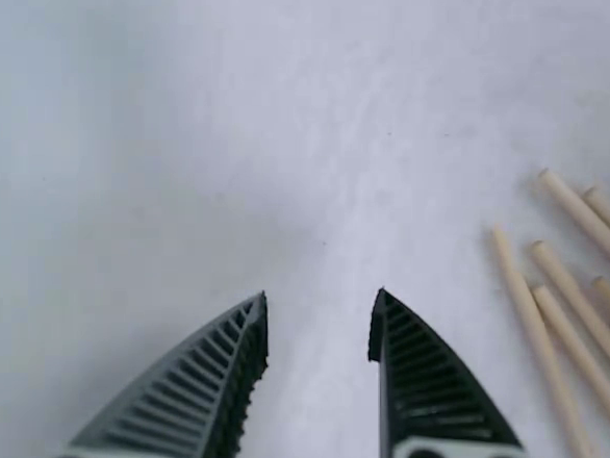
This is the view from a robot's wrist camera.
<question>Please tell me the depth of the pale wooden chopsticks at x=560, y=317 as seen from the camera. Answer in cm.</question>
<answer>I'd say 15.5 cm.</answer>
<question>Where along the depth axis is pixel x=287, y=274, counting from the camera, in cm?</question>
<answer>Maybe 17.3 cm.</answer>
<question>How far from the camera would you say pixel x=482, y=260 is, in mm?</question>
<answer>About 163 mm.</answer>
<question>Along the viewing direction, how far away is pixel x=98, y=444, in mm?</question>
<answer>Its depth is about 79 mm.</answer>
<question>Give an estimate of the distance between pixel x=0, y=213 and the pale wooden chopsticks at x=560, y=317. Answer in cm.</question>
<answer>It comes to 21.6 cm.</answer>
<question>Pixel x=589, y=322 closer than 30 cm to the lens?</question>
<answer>yes</answer>
